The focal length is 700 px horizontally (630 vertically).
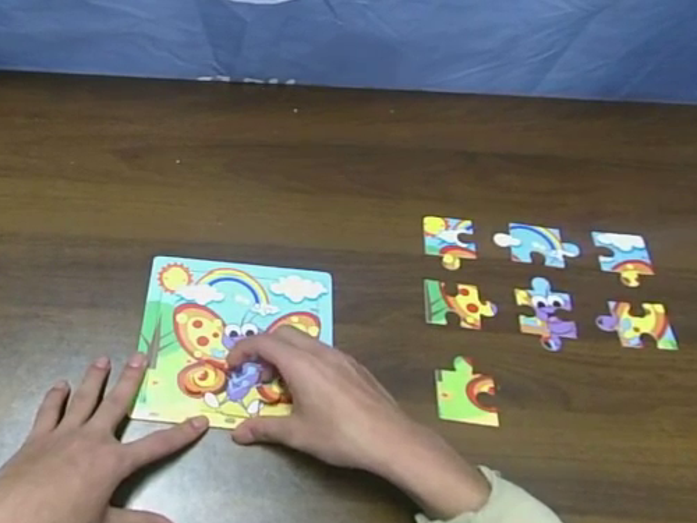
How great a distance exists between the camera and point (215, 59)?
65.2 cm

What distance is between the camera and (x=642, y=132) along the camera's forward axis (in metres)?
0.77

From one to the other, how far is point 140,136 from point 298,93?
0.17 m

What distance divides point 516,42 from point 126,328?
448 millimetres

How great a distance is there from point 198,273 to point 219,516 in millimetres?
201

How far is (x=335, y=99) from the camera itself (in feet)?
2.34

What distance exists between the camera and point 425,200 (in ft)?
2.17

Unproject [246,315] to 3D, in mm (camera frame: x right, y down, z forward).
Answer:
(-81, 48, 558)

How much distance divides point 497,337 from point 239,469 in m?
0.23

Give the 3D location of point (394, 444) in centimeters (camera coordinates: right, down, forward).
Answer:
(2.5, 12.0, 44.8)

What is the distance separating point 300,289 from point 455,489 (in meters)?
0.21

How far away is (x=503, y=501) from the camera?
0.44m

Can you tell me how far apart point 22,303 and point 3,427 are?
107 millimetres

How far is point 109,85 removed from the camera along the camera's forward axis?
66.5 cm

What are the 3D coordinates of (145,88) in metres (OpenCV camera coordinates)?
(-0.201, -0.193, 0.671)

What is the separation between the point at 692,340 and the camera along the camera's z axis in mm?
634

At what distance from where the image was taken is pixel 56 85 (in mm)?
651

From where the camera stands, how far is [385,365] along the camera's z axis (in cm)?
56.4
